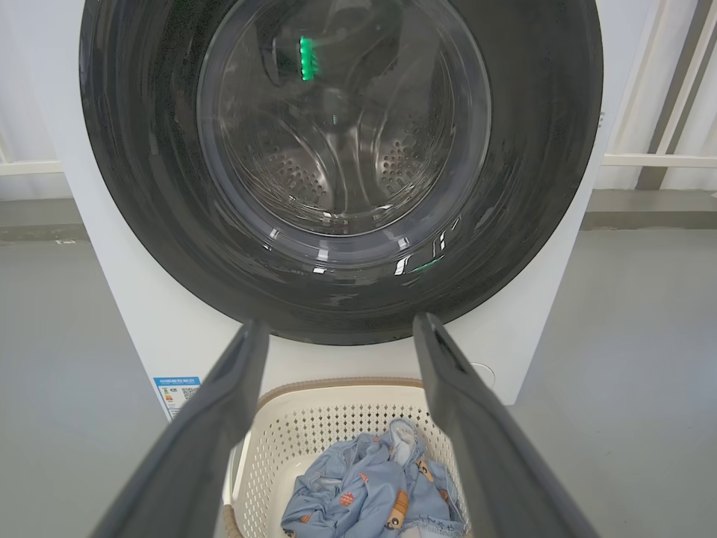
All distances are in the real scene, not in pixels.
The distance of the spot at pixel (688, 78) from the spot at pixel (170, 96) is about 1605 millimetres.
The depth of the spot at pixel (170, 96) is 331 millimetres.
The direct distance between the spot at pixel (396, 252) and the spot at pixel (164, 368) works out to 360 millimetres.
The camera sees the spot at pixel (164, 368) at a depth of 513 millimetres.
The spot at pixel (163, 42) lies at roughly 302 millimetres from the camera.
